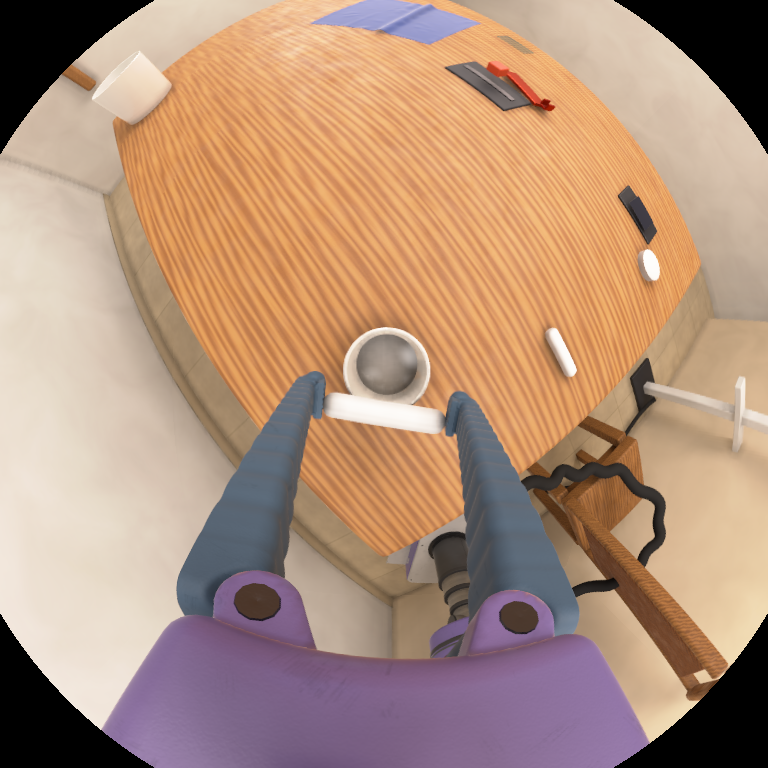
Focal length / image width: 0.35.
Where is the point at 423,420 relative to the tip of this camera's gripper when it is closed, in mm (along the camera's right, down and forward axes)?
(40, 19, -15)

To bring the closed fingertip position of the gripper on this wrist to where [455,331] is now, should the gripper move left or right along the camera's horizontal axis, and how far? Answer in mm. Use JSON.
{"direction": "right", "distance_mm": 102}

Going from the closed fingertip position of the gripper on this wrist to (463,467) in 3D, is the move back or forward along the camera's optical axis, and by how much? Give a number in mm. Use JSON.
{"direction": "back", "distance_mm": 136}

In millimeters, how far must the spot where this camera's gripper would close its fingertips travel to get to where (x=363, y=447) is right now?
140

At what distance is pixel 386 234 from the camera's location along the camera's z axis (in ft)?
1.17

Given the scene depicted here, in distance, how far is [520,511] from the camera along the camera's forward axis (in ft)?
0.28

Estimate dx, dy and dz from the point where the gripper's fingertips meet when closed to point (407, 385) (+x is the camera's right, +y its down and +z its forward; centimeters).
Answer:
(3.2, -1.9, 8.7)

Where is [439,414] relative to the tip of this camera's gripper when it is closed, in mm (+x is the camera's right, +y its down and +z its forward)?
(59, 13, -10)

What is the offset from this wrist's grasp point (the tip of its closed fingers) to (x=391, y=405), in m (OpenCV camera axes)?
(0.006, 0.002, -0.011)

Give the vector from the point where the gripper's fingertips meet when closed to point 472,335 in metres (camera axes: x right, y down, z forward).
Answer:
(0.129, -0.093, 0.079)

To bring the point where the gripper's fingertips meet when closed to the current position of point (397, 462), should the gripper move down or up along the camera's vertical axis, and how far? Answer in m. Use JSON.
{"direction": "down", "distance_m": 0.104}

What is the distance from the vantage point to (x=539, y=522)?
0.08 metres

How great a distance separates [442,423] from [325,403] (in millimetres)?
130

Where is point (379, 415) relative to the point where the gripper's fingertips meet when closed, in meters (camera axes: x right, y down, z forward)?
(-0.007, 0.013, -0.016)

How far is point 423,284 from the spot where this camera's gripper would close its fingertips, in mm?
187

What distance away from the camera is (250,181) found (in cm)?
33.8

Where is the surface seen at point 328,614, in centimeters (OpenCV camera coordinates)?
(-26.4, 109.5, 93.3)

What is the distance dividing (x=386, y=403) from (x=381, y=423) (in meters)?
0.02

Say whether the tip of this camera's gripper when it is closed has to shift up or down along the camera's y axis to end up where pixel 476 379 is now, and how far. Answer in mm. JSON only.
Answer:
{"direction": "up", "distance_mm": 28}
